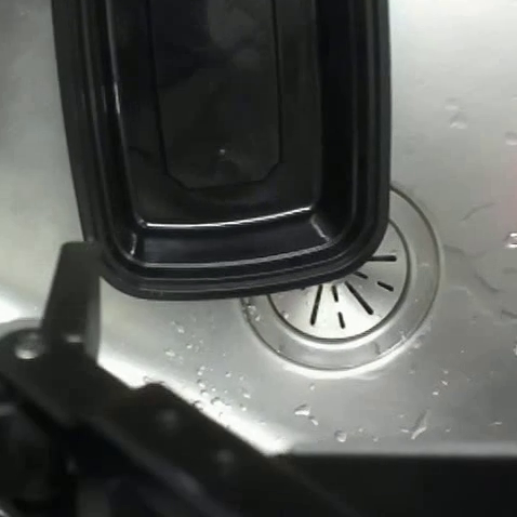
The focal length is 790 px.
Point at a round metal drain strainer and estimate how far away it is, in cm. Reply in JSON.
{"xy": [333, 325], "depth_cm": 45.8}
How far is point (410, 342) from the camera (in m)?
0.459
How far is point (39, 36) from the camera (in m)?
0.410
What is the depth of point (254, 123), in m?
0.421
